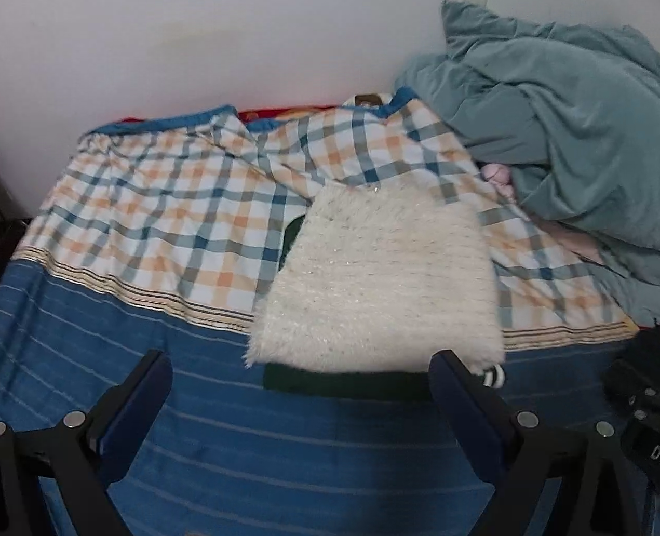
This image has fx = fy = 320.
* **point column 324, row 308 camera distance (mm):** 372
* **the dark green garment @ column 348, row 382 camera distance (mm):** 377
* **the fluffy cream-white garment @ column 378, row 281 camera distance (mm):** 398
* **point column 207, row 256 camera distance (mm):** 493
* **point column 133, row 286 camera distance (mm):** 452
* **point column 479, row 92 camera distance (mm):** 552
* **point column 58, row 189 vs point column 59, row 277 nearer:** point column 59, row 277
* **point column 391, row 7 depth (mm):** 545
